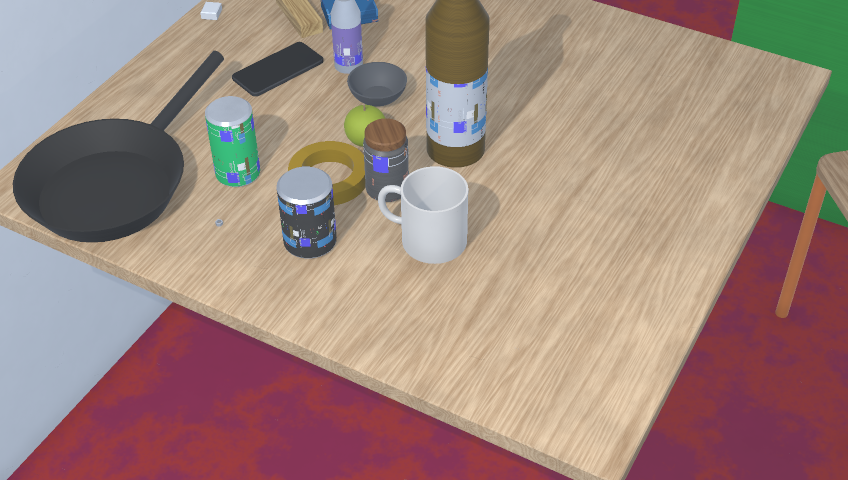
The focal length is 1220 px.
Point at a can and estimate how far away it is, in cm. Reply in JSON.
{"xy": [307, 212], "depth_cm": 160.1}
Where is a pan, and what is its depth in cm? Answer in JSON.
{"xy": [106, 172], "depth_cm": 179.0}
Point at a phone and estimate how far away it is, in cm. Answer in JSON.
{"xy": [277, 69], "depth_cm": 195.5}
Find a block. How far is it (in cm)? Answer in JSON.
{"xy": [211, 10], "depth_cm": 206.1}
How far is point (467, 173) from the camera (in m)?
1.788
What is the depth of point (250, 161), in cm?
174.6
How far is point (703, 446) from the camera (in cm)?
251.7
